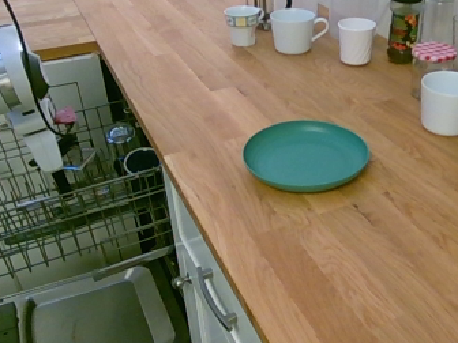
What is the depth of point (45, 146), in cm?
93.6
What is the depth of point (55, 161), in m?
0.949
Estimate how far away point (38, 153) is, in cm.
93.3
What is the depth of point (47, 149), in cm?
93.8
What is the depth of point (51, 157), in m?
0.944
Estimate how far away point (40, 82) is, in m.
0.871
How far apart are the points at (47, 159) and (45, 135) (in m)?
0.044
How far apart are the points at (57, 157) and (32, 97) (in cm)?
12.6
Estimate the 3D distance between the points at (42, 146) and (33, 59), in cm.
15.8
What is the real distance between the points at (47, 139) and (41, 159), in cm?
3.8
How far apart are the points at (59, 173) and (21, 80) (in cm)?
24.9
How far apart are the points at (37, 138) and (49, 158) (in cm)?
4.2
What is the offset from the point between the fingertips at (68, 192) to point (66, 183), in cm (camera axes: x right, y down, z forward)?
0.5, -2.1, -2.4
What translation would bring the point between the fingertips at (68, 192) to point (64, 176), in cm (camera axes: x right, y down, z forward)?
0.7, -3.5, -3.3
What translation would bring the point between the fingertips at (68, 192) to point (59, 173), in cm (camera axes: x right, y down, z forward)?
0.0, -4.0, -4.1
